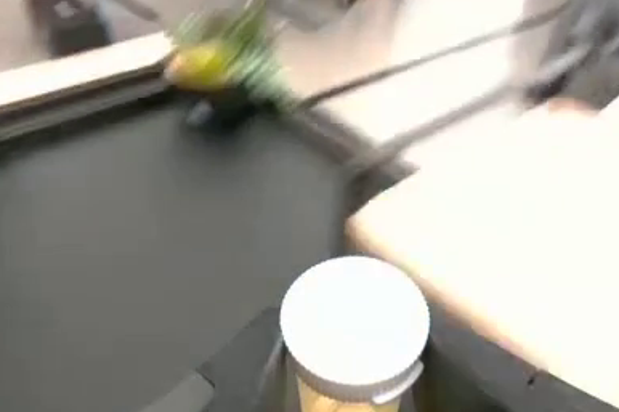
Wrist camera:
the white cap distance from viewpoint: 9.2 centimeters
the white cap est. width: 2.5 centimeters
